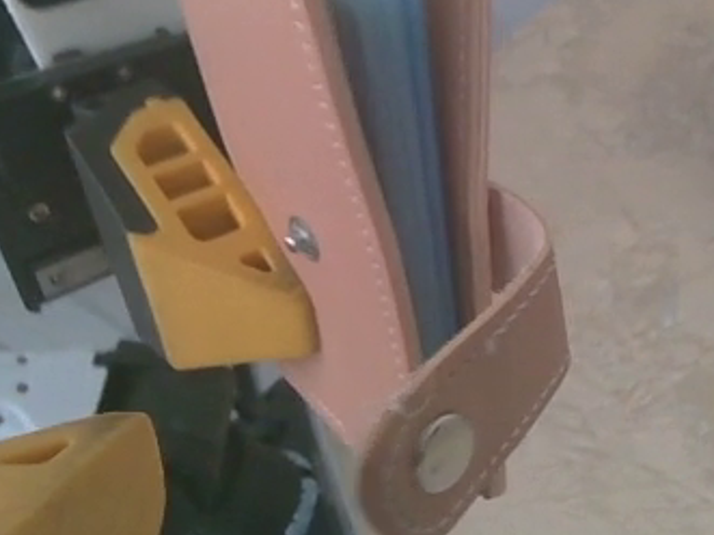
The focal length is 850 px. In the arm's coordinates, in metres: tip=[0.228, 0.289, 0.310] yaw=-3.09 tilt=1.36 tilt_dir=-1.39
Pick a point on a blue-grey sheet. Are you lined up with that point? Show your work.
Blue-grey sheet: at (408, 119)
Where the gripper would land, going straight down: below the picture
Offset right in the picture ≈ -0.006 m
Offset up in the picture ≈ 0.048 m
Picture right, in the arm's axes = (cos(yaw), sin(yaw)) = (cos(-3.09), sin(-3.09)) = (-0.999, -0.052)
Picture up, in the arm's axes = (-sin(yaw), cos(yaw)) = (0.052, -0.999)
Move = offset right × picture right + offset up × picture up = -0.006 × (-0.999, -0.052) + 0.048 × (0.052, -0.999) = (0.008, -0.048) m
New position = tip + move = (0.228, 0.289) + (0.008, -0.048) = (0.236, 0.241) m
Length of the move = √(0.008² + (-0.048)²) = 0.049 m
Lined up (within 0.02 m)? 0.049 ≥ 0.02, so no
